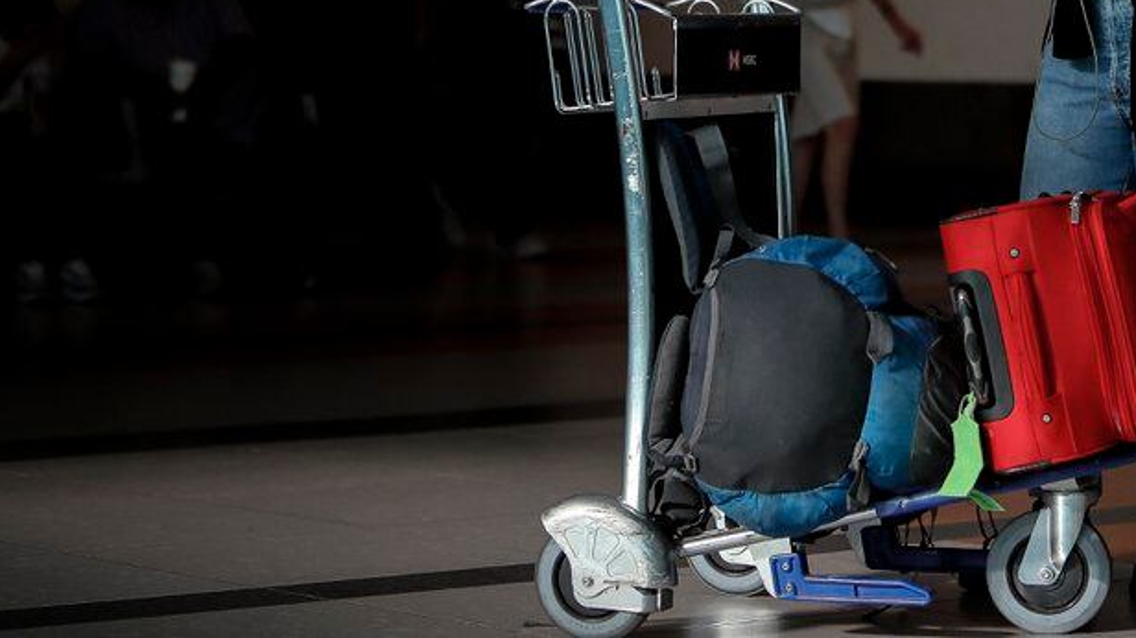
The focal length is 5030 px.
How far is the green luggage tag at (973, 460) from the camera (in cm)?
724.0
